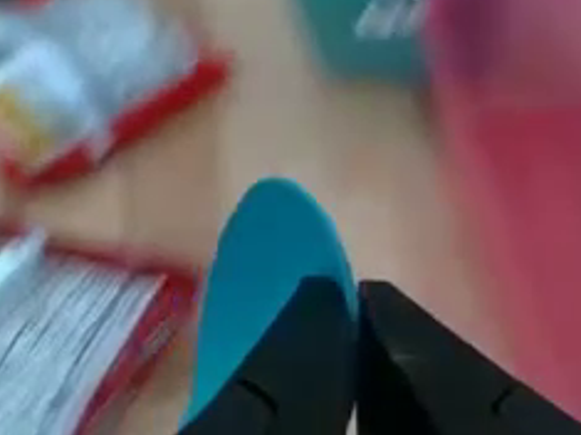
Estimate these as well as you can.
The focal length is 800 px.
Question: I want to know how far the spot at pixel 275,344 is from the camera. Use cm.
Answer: 8.2

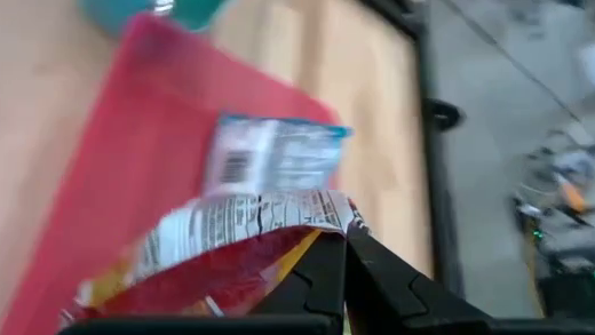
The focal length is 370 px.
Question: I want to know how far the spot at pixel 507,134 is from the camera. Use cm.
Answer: 311.1

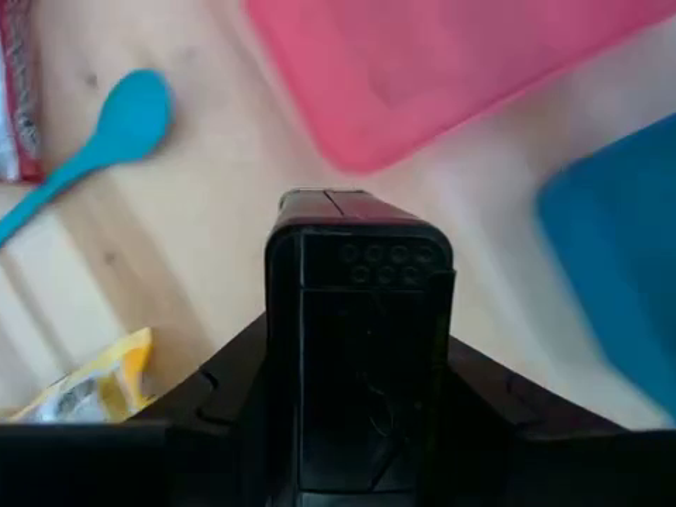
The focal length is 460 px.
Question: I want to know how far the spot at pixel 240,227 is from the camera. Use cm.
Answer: 23.5

